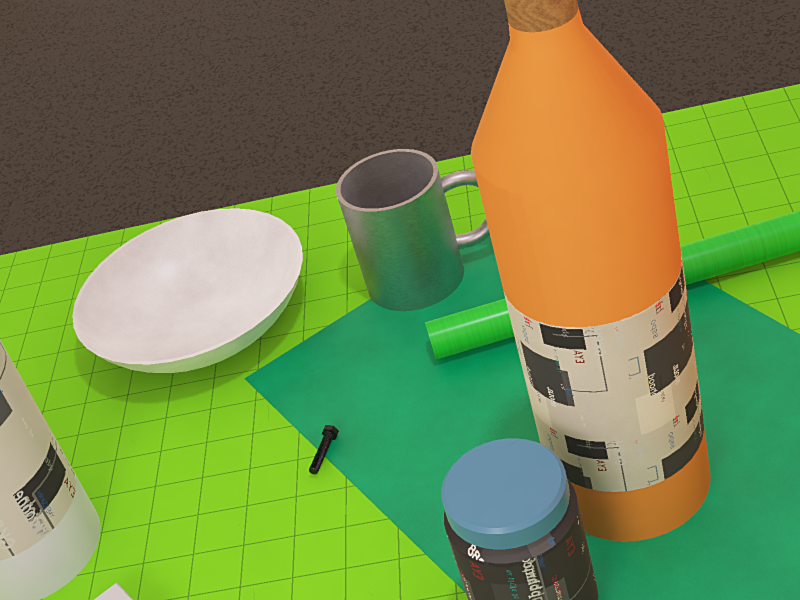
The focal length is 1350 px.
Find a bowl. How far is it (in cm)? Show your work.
Position in the image: (189, 291)
Opposite edges: (82, 342), (299, 243)
Apparent size = √((299 − 82)² + (342 − 243)²) = 239 px
Physical size ≈ 16.3 cm
Distance from the camera = focal length × physical size / apparent size = 1350 × 16.3 / 239 = 92.1 cm
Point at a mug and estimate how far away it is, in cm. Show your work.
Position in the image: (408, 232)
Opposite edges: (395, 150), (443, 299)
Apparent size = √((443 − 395)² + (299 − 150)²) = 157 px
Physical size ≈ 10.6 cm
Distance from the camera = focal length × physical size / apparent size = 1350 × 10.6 / 157 = 91.1 cm
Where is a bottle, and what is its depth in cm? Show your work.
Position in the image: (593, 273)
Opposite edges: (501, 279), (681, 255)
Apparent size = √((681 − 501)² + (279 − 255)²) = 182 px
Physical size ≈ 8.5 cm
Distance from the camera = focal length × physical size / apparent size = 1350 × 8.5 / 182 = 63.0 cm
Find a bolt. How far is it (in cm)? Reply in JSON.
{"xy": [323, 447], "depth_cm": 82.2}
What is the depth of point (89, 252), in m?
1.07
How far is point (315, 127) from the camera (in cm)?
239.9
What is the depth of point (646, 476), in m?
0.69
